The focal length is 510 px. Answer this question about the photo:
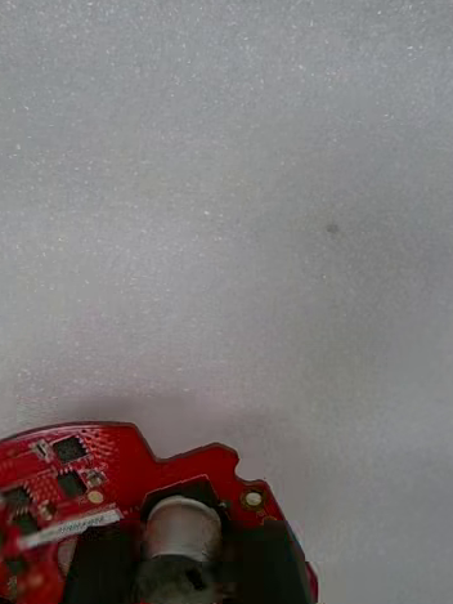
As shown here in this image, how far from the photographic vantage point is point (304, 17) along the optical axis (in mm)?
109

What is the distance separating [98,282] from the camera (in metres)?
0.121

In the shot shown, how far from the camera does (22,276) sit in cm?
11.8

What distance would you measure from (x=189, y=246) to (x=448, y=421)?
0.087m

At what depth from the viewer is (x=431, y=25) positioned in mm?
112

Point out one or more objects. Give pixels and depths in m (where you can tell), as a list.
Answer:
- silver cylinder (180, 540)
- red circuit board (48, 488): 0.105 m

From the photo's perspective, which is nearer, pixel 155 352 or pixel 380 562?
pixel 155 352

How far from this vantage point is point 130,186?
11.5 cm

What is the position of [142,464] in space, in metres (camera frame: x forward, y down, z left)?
(0.106, 0.034, 0.018)

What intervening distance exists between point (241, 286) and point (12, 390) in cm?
6.5

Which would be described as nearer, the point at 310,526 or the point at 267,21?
the point at 267,21

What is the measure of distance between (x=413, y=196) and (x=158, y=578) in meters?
0.101

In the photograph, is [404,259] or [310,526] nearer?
[404,259]

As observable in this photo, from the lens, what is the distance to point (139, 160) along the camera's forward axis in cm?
11.4

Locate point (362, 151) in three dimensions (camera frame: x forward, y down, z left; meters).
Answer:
(0.119, -0.035, -0.031)

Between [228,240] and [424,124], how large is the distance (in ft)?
0.170

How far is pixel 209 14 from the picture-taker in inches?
4.19

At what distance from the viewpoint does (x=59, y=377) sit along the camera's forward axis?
12.7 centimetres
